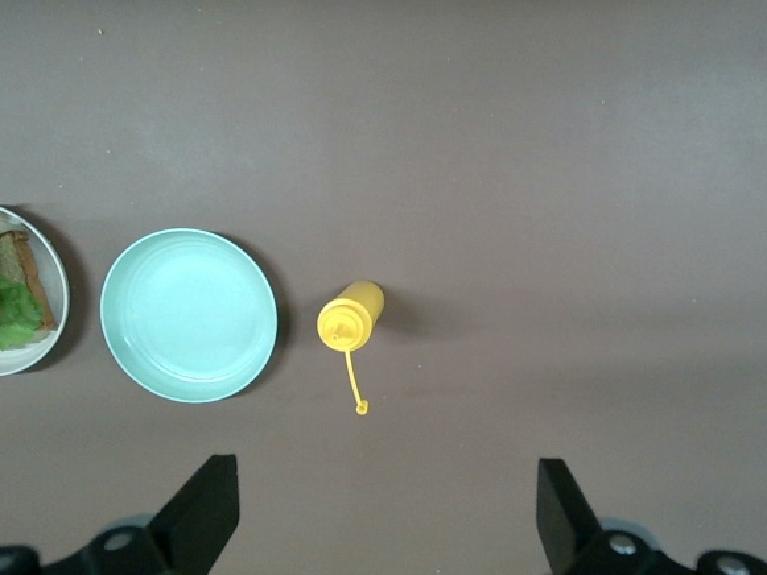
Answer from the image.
Query: Would a hand coming straight in from the right edge of the frame pass the yellow bottle at 347,319's horizontal position before reaching the lettuce's?
Result: yes
Query: If the yellow bottle at 347,319 is dragged toward the lettuce, which side of the yellow bottle at 347,319 trails, right or left?
Result: right
Query: If the mint-green plate at 189,317 were knocked straight sideways toward the closer of the photo's left and right edges, which edge would it head for, right or left?
Result: left
